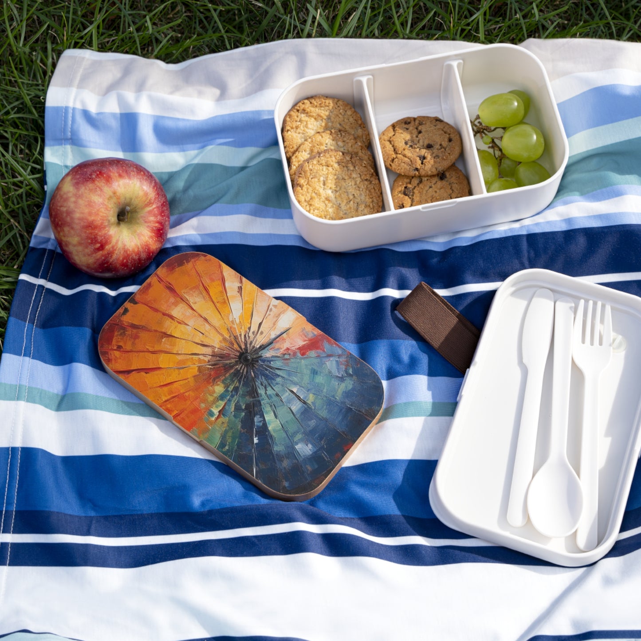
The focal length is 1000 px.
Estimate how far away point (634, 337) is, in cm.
64.7
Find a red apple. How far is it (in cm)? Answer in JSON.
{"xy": [109, 217], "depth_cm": 64.9}
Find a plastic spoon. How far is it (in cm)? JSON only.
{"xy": [556, 469], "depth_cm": 61.2}
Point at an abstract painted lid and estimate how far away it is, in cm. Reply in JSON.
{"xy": [242, 375], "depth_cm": 64.9}
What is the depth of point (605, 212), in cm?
67.6
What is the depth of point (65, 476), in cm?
64.5
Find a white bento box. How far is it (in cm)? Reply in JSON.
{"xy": [453, 106], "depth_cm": 68.6}
